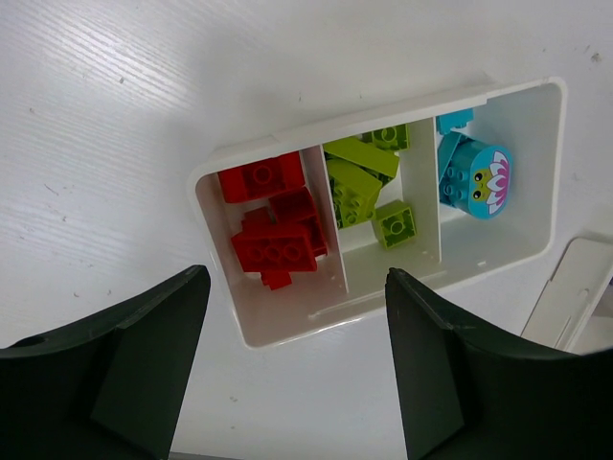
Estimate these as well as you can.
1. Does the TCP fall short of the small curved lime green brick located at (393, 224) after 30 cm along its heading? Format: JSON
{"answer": false}
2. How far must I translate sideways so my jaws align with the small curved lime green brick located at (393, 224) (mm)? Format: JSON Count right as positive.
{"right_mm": 84}
